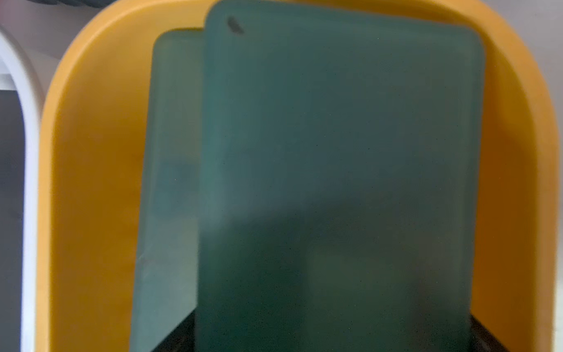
Along the camera's viewing axis, the yellow tub at pixel (95, 170) is 12 centimetres out.
The depth of pixel (465, 319) is 6 centimetres.
The image puts pixel (107, 292) at a depth of 12 centimetres.
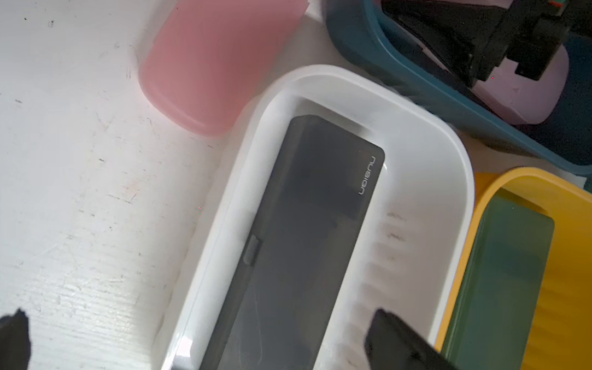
Along the camera's viewing axis, pixel (141, 81) is 22 centimetres out.
The depth of pixel (339, 264) is 29 centimetres.
The image puts pixel (491, 181) at a depth of 29 centimetres.
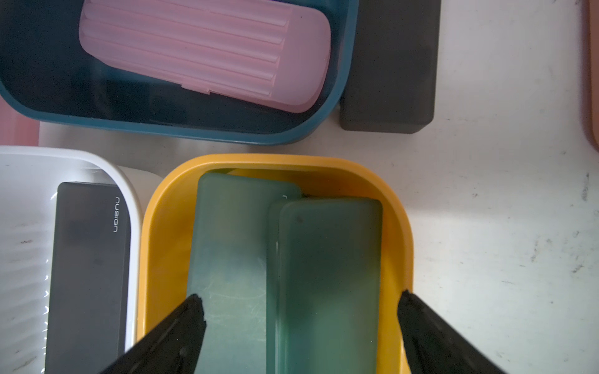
Along the camera's viewing axis, pixel (237, 93) is 17 centimetres out.
The depth of pixel (204, 86) is 18 centimetres.
The image puts pixel (459, 43) at a depth of 18 centimetres.
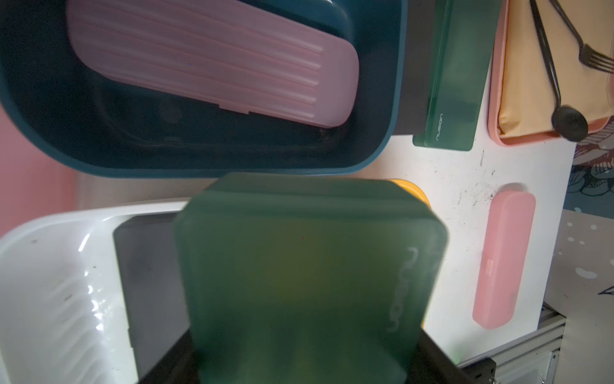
Along the camera's viewing axis, the pink case at pixel (213, 63) is 17 centimetres out.
The depth of pixel (287, 146) is 22 centimetres.
The image puts pixel (229, 55) at a depth of 17 centimetres.
